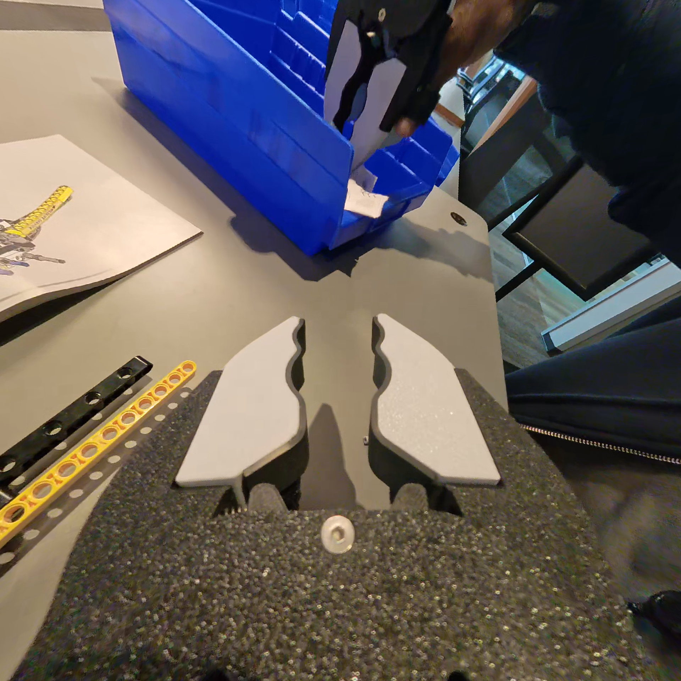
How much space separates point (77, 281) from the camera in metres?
0.16

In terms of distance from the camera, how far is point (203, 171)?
0.885 feet

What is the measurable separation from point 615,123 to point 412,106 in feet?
0.64

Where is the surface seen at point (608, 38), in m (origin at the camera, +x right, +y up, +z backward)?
(0.207, 0.234, -0.221)

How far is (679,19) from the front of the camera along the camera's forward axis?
210 millimetres

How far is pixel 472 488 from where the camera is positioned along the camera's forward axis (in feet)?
0.20

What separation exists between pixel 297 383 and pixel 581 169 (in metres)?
0.79

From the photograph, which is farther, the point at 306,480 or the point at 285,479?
the point at 306,480

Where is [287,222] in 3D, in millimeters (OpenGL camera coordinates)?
(-47, 106, -256)

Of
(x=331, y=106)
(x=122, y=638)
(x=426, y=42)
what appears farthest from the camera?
(x=331, y=106)

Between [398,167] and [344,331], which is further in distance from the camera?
[398,167]

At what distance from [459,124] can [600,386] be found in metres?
1.63

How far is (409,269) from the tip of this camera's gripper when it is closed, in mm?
216

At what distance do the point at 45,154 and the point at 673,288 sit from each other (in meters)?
2.48

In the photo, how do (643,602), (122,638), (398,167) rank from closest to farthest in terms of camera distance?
(122,638) < (643,602) < (398,167)

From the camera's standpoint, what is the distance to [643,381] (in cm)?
22.4

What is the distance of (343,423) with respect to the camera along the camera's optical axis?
7.46 inches

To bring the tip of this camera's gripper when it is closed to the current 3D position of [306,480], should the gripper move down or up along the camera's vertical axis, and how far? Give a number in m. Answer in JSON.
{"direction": "down", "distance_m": 0.089}

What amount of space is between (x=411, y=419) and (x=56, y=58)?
0.45m

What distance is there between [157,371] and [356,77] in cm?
27.0

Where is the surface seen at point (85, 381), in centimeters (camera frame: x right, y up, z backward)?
(-12.8, -2.1, -14.3)

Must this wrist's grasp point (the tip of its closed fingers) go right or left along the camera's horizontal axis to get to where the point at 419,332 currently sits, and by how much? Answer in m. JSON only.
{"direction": "right", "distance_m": 0.077}

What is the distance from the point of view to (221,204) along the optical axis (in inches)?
10.04

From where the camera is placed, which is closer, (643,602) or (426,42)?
(643,602)

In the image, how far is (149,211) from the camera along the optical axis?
0.707 ft

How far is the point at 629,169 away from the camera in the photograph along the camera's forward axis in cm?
28.2

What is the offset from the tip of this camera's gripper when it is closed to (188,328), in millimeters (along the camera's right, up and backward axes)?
(-95, -2, -37)
